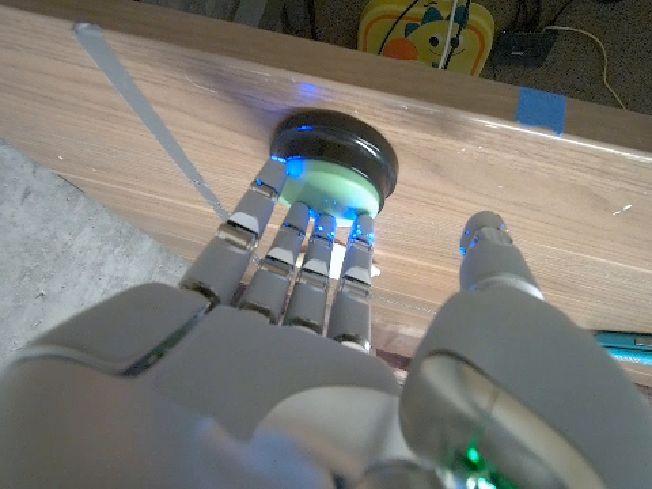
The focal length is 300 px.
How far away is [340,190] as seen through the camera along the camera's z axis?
0.174 meters

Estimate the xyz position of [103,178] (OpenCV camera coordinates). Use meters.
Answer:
(-0.253, -0.069, 0.352)

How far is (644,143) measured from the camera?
147mm

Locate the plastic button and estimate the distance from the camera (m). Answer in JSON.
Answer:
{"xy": [328, 160], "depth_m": 0.168}

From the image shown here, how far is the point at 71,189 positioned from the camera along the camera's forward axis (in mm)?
421

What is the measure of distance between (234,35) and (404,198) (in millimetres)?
144

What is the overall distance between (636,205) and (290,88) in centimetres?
20.8

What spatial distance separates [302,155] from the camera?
173mm

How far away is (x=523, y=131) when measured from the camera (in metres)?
0.151

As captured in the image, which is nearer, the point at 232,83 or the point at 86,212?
the point at 232,83

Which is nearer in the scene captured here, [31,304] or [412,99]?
[412,99]

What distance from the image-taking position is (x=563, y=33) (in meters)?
0.880

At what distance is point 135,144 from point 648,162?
343 millimetres

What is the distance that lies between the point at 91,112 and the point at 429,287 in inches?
15.07

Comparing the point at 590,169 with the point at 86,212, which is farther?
the point at 86,212

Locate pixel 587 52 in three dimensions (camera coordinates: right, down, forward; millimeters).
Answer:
(771, -523, 902)

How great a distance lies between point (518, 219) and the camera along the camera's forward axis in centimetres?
21.5

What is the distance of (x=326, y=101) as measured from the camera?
6.63 inches
